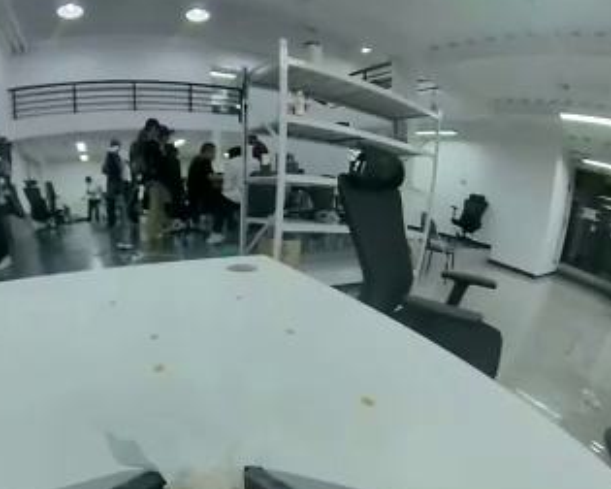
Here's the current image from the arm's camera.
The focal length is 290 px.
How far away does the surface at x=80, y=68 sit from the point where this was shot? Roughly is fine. The surface at x=80, y=68 sits about 512cm away.
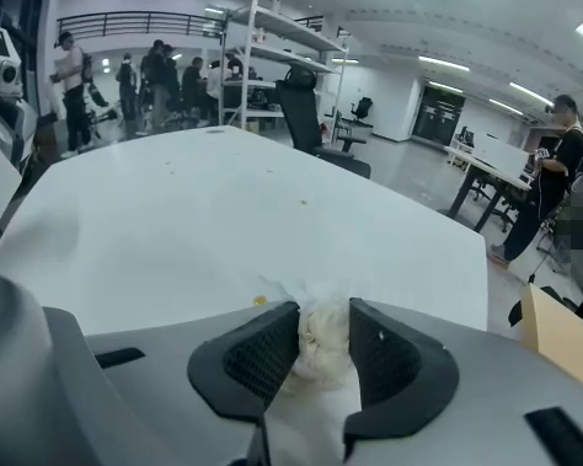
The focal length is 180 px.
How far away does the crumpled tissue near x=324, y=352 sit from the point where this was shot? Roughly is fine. The crumpled tissue near x=324, y=352 sits about 10cm away.
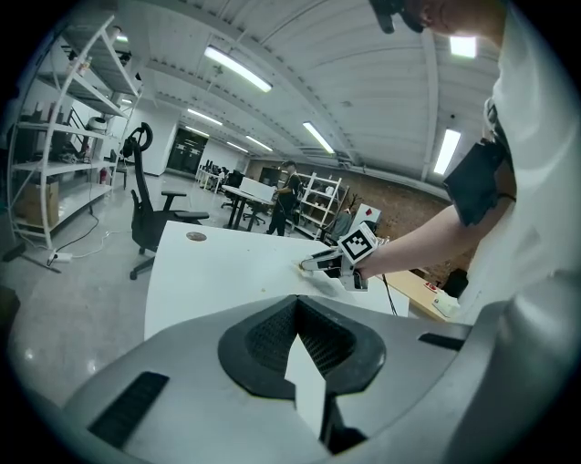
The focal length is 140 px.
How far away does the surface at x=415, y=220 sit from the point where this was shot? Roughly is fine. The surface at x=415, y=220 sits about 274cm away.
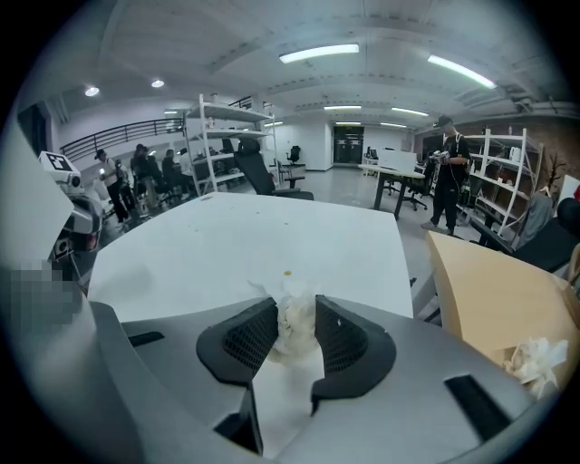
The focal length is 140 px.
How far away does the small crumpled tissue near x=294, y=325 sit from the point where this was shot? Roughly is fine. The small crumpled tissue near x=294, y=325 sits about 10cm away.
